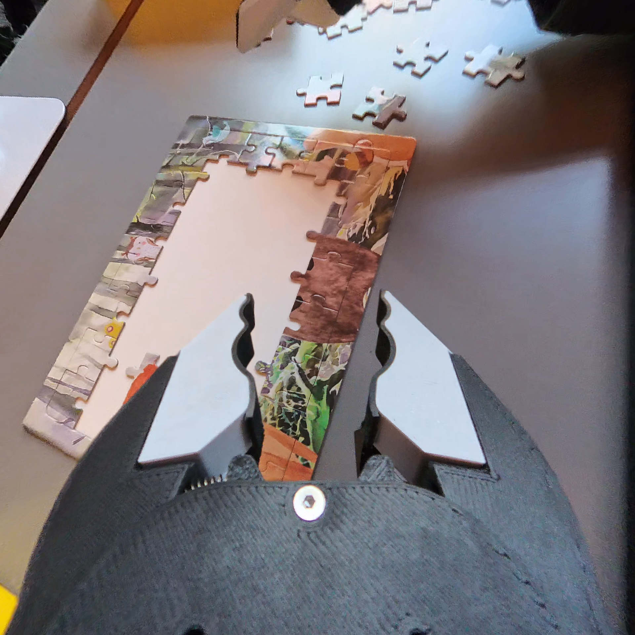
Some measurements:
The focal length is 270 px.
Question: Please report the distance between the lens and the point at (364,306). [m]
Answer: 0.179 meters

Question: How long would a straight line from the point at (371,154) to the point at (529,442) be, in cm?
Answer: 21.6 centimeters

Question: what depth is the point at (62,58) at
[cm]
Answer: 32.8 centimeters

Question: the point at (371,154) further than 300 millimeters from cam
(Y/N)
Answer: N

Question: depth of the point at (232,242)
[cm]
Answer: 21.1 centimeters

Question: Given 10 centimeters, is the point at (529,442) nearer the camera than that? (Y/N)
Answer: Y

